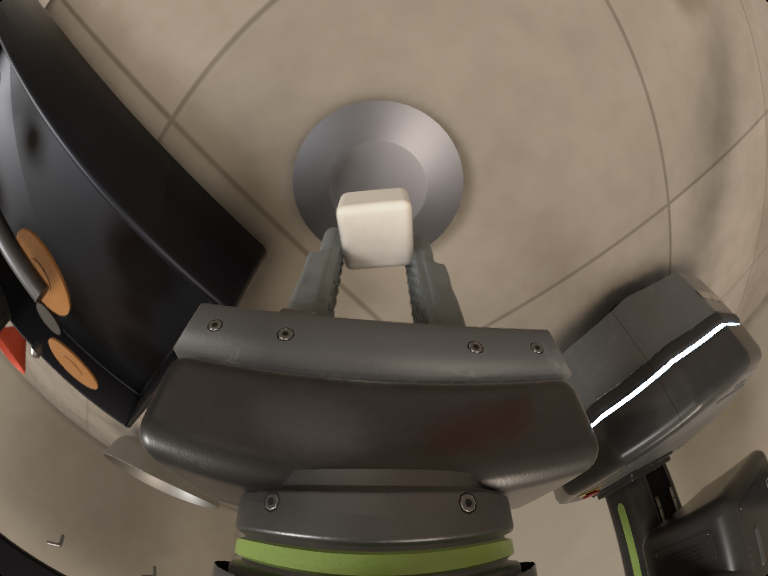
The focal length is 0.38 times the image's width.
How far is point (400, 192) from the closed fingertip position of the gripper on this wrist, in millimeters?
38

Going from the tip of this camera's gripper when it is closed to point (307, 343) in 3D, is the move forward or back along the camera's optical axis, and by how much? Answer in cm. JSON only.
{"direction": "back", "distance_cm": 9.3}

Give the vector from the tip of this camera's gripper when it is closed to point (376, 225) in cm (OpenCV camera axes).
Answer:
(0.1, -0.5, -3.3)

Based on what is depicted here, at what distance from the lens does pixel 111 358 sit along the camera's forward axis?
0.476 meters

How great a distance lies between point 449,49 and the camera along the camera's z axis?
207mm

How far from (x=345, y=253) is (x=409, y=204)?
0.039 meters

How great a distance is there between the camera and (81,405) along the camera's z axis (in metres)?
0.775

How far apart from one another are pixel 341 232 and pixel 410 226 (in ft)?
0.106

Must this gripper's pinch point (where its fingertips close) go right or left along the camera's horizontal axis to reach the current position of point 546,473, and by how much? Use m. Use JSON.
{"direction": "right", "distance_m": 0.040}

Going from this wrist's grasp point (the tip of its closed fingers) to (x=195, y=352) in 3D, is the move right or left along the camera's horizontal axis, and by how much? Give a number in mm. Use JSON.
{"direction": "left", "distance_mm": 43}

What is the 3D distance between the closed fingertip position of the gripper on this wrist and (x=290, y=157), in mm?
185

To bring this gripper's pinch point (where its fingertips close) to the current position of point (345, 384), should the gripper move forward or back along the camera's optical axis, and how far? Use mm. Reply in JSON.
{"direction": "back", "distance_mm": 102}

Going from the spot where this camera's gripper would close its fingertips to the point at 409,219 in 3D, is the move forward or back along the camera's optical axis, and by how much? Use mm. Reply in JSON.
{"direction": "back", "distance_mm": 33}

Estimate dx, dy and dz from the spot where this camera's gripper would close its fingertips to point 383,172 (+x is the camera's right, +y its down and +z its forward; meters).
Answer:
(0.004, -0.091, 0.108)

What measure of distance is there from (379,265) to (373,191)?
3.7 centimetres

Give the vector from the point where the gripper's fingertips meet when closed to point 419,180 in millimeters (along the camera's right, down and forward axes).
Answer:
(40, -85, 113)

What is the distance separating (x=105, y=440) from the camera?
1099mm

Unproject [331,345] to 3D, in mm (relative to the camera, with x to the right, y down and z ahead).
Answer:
(-13, 14, 70)

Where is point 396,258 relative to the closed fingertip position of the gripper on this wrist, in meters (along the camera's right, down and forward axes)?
(0.010, 0.009, -0.022)

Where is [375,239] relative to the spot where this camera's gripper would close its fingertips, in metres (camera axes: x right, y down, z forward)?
(0.000, 0.001, -0.028)
